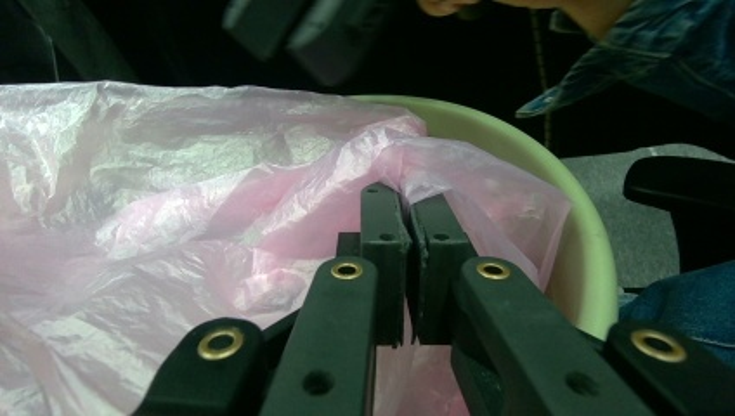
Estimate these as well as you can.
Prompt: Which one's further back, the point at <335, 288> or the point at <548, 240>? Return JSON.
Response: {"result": "point at <548, 240>"}

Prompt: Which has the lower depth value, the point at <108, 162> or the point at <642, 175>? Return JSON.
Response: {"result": "point at <108, 162>"}

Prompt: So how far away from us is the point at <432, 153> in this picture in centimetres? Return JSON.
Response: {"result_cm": 11.5}

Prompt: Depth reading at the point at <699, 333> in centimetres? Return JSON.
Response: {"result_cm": 24.1}

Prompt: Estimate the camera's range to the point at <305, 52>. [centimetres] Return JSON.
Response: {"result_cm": 13.4}

